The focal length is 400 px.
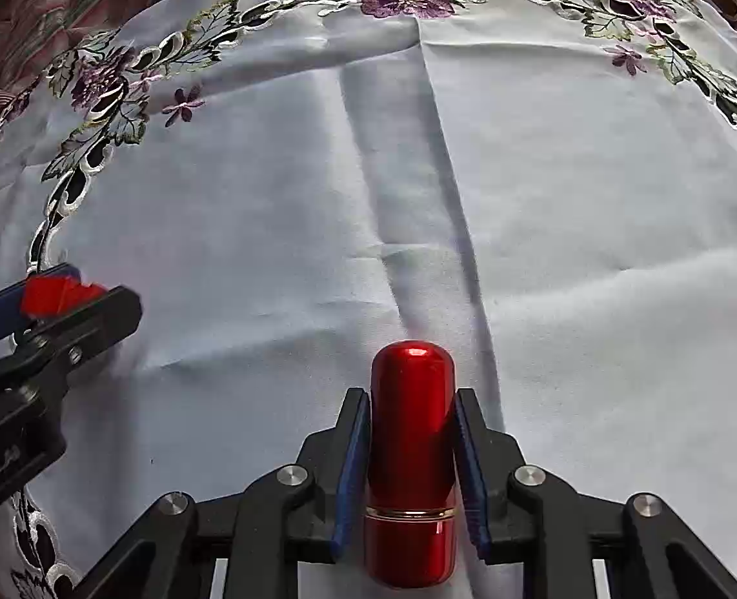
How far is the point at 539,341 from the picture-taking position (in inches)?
4.99

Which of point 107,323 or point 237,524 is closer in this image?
point 237,524

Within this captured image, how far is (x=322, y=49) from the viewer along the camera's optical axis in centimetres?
18.9

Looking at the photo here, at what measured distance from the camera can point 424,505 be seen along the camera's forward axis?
96mm

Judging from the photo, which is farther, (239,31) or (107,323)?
(239,31)

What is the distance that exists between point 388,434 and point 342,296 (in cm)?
5.5

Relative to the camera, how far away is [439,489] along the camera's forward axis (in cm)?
9.8

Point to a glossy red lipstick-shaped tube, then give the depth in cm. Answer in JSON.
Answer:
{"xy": [412, 463], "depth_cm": 10.0}

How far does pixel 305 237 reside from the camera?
0.495 feet

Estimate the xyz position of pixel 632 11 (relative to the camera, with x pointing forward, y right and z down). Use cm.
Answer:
(19.3, 19.5, -22.4)

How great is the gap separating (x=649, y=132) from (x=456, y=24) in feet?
0.411

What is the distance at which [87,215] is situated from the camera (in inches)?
6.75

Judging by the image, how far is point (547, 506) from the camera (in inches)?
2.53

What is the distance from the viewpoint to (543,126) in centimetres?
15.8

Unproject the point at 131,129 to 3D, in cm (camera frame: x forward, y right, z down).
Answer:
(18.9, -14.2, -9.8)

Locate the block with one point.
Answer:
(53, 292)

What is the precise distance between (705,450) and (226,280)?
0.651 ft

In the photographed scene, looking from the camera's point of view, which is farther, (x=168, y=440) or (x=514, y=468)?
(x=168, y=440)

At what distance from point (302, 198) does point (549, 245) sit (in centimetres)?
10.0
